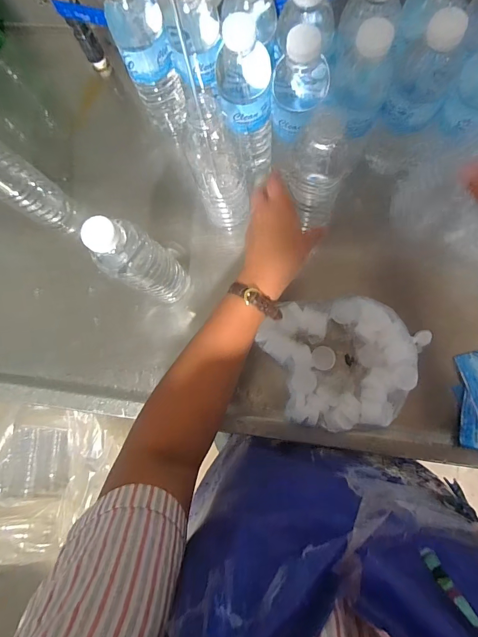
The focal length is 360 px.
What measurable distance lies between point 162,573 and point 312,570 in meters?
0.099

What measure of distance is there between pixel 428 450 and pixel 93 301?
49.8cm

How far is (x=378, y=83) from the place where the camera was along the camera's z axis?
1.273 ft

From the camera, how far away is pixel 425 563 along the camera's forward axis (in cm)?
22.5

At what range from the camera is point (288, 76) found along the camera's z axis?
37.1 centimetres

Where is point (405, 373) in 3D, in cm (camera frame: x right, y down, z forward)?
(21.1, 6.9, 45.3)

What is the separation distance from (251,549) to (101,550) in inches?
3.89

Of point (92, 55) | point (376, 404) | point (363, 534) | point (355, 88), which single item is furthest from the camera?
point (92, 55)

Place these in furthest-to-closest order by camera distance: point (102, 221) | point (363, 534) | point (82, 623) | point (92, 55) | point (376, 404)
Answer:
point (92, 55) → point (376, 404) → point (102, 221) → point (363, 534) → point (82, 623)

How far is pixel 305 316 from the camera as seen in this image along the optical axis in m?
0.474

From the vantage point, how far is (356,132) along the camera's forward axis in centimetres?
42.5

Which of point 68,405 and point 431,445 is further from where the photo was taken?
point 68,405

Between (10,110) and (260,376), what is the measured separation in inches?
26.45

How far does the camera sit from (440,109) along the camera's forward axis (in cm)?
39.2

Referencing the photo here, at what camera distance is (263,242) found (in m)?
0.383

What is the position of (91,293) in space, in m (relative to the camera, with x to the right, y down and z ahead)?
(-0.215, -0.036, 0.535)

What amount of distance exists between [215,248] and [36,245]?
329 mm

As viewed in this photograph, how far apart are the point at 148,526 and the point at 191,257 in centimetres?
36.1

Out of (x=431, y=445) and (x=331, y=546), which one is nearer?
(x=331, y=546)

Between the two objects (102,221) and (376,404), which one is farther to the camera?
(376,404)

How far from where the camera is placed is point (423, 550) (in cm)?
23.5

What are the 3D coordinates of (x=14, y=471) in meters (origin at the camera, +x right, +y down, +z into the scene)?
(-0.583, 0.398, 0.942)

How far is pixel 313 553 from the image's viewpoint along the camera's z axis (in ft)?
0.707
